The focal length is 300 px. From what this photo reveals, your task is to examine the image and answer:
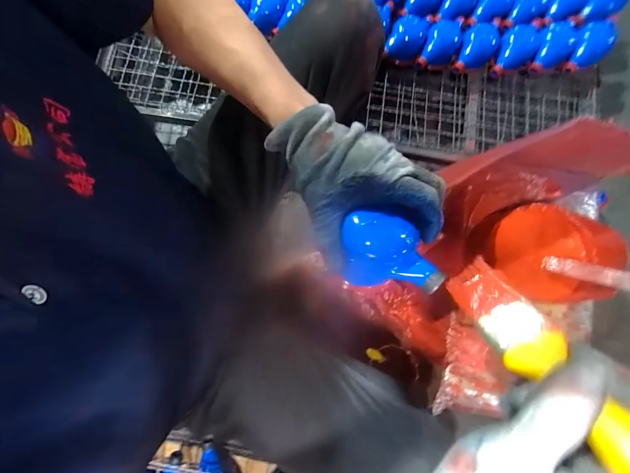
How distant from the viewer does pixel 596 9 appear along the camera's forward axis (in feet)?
2.224

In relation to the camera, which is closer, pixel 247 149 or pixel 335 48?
pixel 335 48

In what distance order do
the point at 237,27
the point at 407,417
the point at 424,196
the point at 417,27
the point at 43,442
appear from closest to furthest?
the point at 43,442 < the point at 424,196 < the point at 237,27 < the point at 407,417 < the point at 417,27

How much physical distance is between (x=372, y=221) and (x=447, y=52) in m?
0.703

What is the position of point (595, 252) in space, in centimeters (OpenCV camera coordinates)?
(41.9, 2.3, 45.3)

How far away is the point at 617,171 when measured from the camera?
1.785 ft

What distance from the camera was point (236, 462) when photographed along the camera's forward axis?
0.620m

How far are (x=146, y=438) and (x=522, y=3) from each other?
1057mm

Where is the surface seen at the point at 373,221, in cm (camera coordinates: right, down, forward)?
(5.0, -1.3, 25.8)

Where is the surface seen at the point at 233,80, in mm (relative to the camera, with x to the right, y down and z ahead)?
(-73, -141, 274)

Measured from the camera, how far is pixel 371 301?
0.766 meters

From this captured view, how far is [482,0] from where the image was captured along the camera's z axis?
714 mm

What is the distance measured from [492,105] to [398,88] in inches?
9.40

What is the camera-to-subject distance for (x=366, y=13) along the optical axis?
0.357 m

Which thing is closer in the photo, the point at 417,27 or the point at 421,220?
the point at 421,220

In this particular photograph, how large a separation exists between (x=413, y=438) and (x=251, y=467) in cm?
42.2

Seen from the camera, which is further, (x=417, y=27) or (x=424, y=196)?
(x=417, y=27)

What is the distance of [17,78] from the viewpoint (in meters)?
0.172

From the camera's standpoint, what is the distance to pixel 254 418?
0.389m

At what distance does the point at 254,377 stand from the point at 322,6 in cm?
46.9

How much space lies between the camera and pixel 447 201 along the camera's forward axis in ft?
1.959

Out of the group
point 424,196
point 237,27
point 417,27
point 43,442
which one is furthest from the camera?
point 417,27

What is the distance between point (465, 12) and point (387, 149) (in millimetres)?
738
